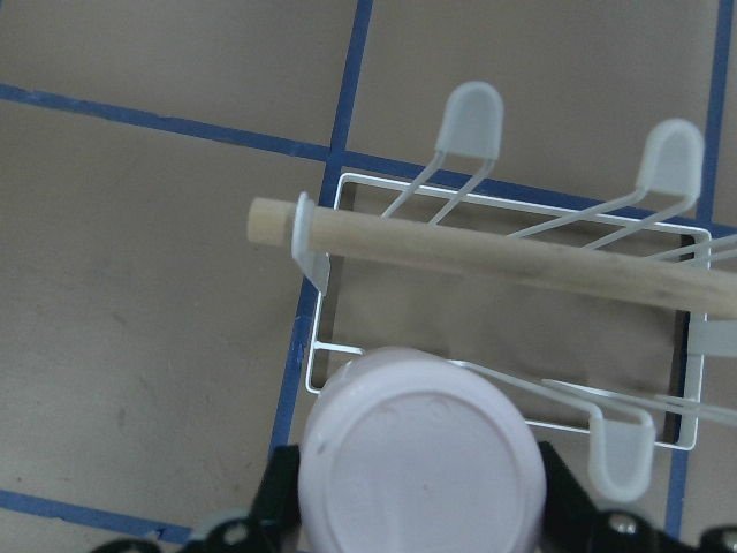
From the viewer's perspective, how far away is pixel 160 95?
13.22 inches

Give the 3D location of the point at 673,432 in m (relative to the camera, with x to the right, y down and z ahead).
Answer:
(0.179, 0.096, 0.319)

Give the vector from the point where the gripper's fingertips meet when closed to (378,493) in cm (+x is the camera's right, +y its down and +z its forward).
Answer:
(-1.0, -0.5, -2.6)

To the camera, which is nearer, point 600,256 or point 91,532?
point 600,256

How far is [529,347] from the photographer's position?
0.323m

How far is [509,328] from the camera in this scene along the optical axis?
0.324 meters

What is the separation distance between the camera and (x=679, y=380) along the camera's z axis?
32.4cm

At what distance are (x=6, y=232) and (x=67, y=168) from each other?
53 millimetres

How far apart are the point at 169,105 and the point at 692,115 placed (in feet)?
1.102

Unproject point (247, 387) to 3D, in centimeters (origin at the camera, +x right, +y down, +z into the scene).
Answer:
(-7.6, 6.8, 31.6)

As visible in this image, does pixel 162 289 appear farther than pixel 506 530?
Yes

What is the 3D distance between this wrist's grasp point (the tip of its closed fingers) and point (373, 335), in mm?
164

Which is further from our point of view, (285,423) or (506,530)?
(285,423)

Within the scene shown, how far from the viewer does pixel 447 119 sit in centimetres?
17.3

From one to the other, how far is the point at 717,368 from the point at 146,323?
348 millimetres

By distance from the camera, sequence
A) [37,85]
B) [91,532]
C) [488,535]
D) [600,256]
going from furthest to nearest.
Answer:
[37,85], [91,532], [600,256], [488,535]

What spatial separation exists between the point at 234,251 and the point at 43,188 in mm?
125

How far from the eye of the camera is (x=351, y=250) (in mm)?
154

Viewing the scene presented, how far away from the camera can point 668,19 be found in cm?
35.2

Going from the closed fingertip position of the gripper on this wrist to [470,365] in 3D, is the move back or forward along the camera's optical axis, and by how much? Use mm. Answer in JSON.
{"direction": "forward", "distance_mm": 160}

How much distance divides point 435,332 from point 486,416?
18.7 cm

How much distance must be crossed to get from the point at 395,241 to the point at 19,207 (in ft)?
0.935

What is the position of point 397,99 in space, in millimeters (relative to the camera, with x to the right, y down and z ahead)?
(15, -111, 340)

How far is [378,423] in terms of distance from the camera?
136 mm

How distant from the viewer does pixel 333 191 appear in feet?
1.088

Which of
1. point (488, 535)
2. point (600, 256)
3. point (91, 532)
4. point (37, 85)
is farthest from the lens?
point (37, 85)

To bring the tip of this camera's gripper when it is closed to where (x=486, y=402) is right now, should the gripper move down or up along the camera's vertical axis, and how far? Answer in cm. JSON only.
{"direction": "up", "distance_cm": 2.7}
